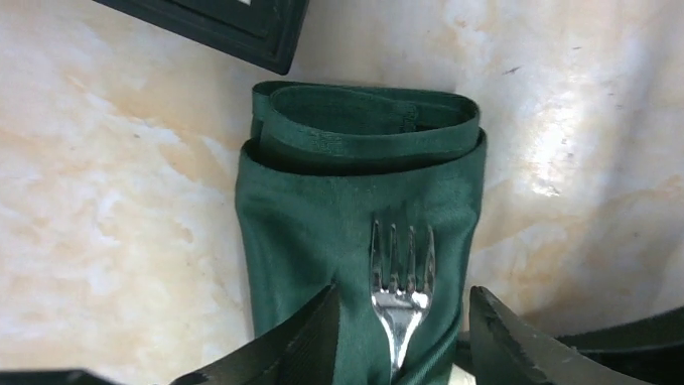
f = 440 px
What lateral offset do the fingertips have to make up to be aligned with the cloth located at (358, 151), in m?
left: 0.015 metres

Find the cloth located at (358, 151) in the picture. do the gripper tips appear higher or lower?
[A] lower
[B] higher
A

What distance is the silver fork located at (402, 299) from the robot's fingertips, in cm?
1.8 centimetres

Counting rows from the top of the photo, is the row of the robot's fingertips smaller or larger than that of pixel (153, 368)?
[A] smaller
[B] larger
A

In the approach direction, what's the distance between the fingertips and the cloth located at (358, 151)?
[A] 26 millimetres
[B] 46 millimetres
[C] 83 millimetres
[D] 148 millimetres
A

